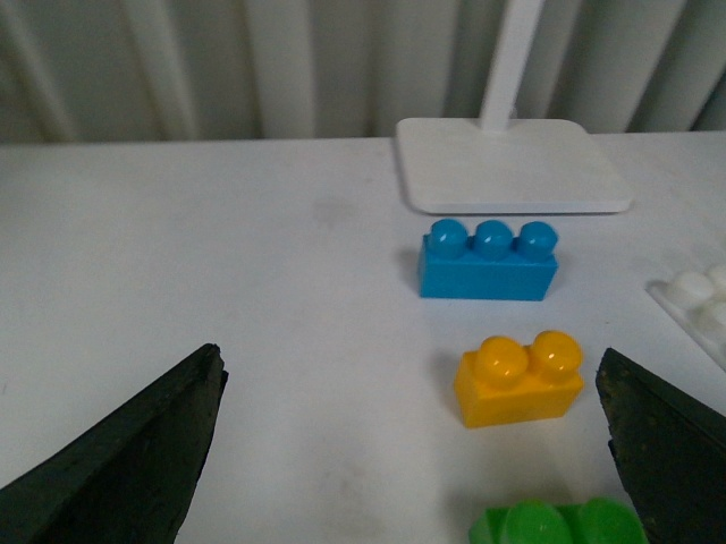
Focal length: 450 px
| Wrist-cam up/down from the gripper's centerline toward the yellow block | down |
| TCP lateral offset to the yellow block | right by 6.9cm |
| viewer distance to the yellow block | 24.6cm |
